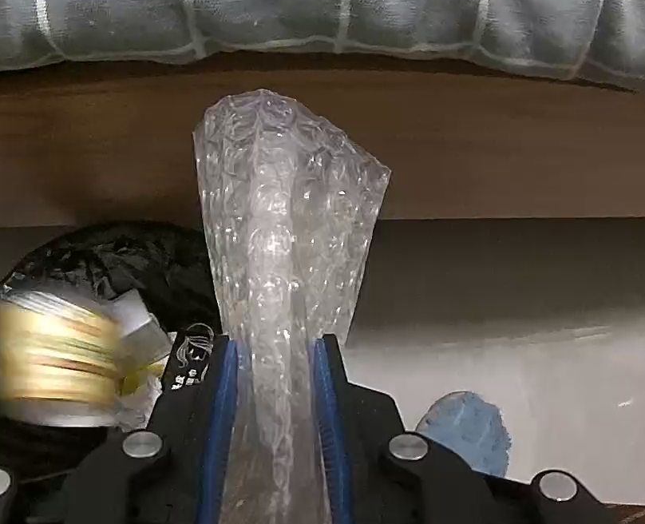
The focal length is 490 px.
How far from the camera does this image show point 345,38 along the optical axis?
0.492 ft

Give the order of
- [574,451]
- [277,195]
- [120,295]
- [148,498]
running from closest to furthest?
[148,498] → [277,195] → [120,295] → [574,451]

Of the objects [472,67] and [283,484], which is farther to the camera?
[472,67]

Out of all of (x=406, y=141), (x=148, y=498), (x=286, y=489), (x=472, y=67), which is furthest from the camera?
(x=406, y=141)

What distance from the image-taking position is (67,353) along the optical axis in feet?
1.223

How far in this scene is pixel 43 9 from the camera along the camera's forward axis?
122mm

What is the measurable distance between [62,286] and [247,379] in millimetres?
315

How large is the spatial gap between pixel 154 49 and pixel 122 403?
0.359 m

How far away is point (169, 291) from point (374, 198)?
0.984 ft

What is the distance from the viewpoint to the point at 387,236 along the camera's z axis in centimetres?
62.0

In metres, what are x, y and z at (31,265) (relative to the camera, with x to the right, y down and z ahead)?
(-0.216, 0.005, 0.322)

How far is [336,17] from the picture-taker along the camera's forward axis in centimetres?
14.1

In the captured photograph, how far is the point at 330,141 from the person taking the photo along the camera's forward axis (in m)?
0.132

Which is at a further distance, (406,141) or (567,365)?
(567,365)

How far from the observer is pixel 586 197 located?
32.4 cm

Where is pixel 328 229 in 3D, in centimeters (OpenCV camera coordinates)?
(0.2, -0.8, 12.3)

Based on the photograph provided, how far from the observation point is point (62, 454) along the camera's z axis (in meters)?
0.378

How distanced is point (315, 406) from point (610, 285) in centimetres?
66.7

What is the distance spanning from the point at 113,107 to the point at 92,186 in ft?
0.301

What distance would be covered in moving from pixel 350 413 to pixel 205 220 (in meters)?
0.062

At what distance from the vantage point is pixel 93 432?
0.428 meters

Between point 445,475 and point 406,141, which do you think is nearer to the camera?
point 445,475

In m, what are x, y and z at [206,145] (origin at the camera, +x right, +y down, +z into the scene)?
(-0.032, -0.032, 0.130)
